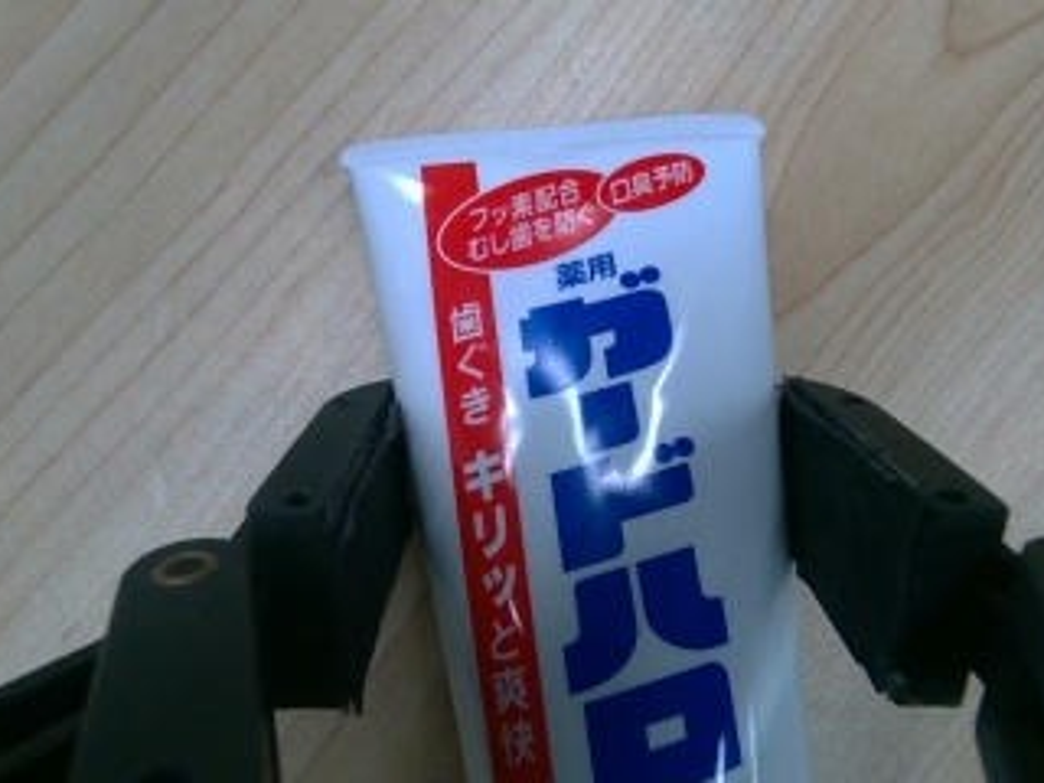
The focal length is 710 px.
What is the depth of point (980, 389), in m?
0.111
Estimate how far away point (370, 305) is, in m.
0.107
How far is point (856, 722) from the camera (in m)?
0.110
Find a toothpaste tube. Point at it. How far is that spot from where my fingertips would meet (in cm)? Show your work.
Where the fingertips would meet: at (583, 432), depth ≈ 11.2 cm
Toothpaste tube: at (562, 239), depth ≈ 9.3 cm
Ahead = object depth − fingertip depth = 9.3 − 11.2 = -1.9 cm
Right of the fingertips ≈ -0.4 cm
Down from the fingertips ≈ -2.7 cm
Straight-line distance = √(ahead² + right² + down²) = √((-1.9)² + (-0.4)² + (-2.7)²) = 3.3 cm
